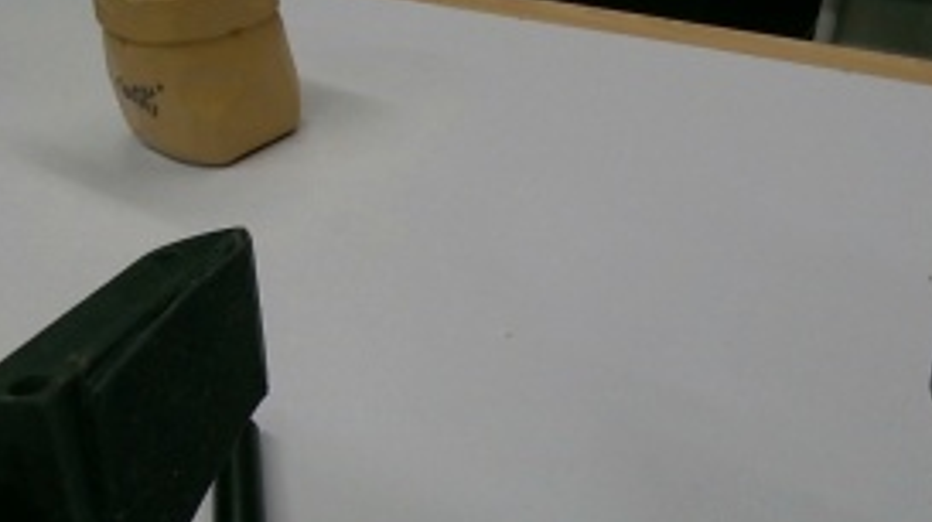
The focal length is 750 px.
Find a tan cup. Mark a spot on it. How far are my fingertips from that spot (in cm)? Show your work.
Where the fingertips would meet: at (589, 275), depth ≈ 11.2 cm
Tan cup: at (199, 52), depth ≈ 29.8 cm
Ahead = object depth − fingertip depth = 29.8 − 11.2 = 18.6 cm
Right of the fingertips ≈ -14.2 cm
Down from the fingertips ≈ -7.9 cm
Straight-line distance = √(ahead² + right² + down²) = √(18.6² + (-14.2)² + (-7.9)²) = 24.7 cm
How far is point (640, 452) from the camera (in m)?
0.195
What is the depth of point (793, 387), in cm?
21.3
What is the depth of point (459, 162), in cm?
32.7
